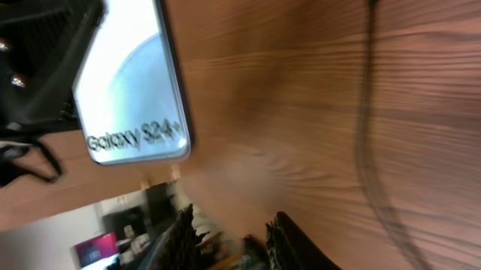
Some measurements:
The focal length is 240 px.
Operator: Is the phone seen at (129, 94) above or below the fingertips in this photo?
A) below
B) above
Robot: B) above
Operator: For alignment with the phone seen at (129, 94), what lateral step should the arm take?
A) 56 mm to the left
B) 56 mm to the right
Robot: A) 56 mm to the left
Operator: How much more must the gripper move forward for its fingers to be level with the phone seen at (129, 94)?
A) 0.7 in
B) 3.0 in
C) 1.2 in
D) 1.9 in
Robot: D) 1.9 in
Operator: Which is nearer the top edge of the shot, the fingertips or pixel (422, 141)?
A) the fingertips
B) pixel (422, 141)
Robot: B) pixel (422, 141)
